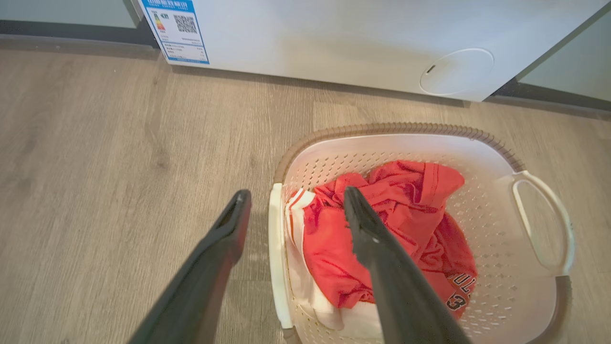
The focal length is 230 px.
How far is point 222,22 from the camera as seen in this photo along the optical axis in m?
0.320

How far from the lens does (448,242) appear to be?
0.335 m

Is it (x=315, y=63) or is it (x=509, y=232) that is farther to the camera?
(x=315, y=63)

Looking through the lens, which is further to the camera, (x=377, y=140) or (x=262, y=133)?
(x=262, y=133)

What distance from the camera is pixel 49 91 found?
38.5cm

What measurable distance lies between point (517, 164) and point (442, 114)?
249 mm

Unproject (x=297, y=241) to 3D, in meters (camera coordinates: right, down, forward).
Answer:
(-0.008, 0.093, 0.281)

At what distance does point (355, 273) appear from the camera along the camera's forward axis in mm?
282

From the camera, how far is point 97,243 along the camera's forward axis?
312 millimetres

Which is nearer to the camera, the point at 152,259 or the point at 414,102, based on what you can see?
the point at 152,259

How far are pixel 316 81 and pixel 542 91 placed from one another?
0.465 metres

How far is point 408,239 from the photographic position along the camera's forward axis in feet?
0.967

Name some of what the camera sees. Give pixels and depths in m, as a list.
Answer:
- laundry basket (395,129): 0.267 m
- blue label (176,28): 0.329 m

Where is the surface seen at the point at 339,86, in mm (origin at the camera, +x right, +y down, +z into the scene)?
(68, -155, 466)

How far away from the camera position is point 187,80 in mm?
427

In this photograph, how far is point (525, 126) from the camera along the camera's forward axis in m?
0.517

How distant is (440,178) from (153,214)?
15.96 inches

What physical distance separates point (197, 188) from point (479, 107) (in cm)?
59.7
